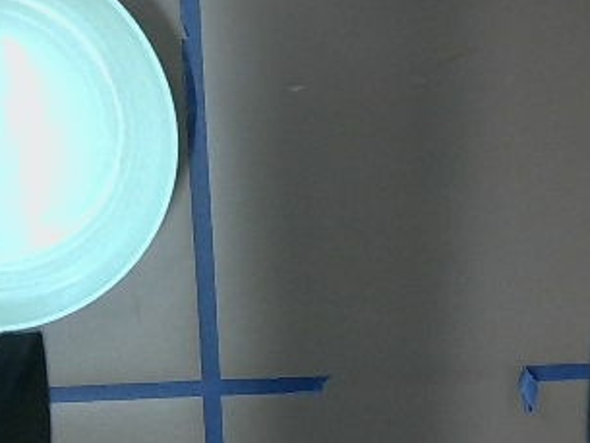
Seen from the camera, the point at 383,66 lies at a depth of 44.0 cm.
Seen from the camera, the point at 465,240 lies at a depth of 47.3 cm.
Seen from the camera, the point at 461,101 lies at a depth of 44.8 cm.
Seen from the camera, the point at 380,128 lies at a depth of 45.0 cm.
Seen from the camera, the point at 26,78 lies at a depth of 42.8 cm.
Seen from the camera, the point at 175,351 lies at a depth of 48.8 cm.
